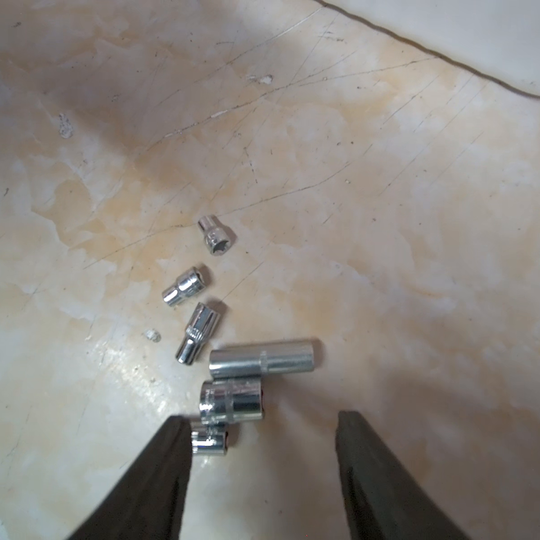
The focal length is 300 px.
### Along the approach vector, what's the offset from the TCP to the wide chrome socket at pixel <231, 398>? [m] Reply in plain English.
The axial distance from the jaws to the wide chrome socket at pixel <231, 398> is 0.027 metres.

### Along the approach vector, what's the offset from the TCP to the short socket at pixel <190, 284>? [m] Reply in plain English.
The axial distance from the jaws to the short socket at pixel <190, 284> is 0.061 metres.

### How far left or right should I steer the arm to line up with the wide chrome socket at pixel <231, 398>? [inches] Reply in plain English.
Compared with the fingertips, the wide chrome socket at pixel <231, 398> sits off to the side by 0.5 inches to the left.

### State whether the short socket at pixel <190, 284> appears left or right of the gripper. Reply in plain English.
To center on the short socket at pixel <190, 284>, the arm must translate left.

